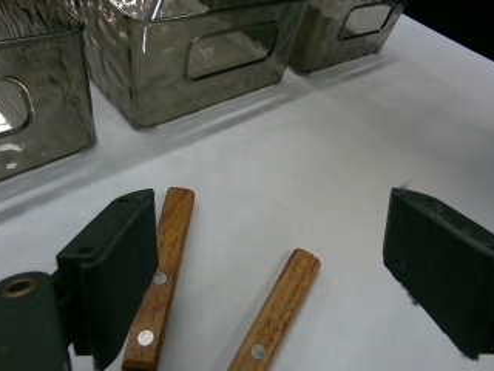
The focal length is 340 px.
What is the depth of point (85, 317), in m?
0.066
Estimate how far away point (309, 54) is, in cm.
31.1
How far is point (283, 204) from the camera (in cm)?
21.4
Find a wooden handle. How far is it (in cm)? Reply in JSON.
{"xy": [253, 357], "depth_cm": 14.2}
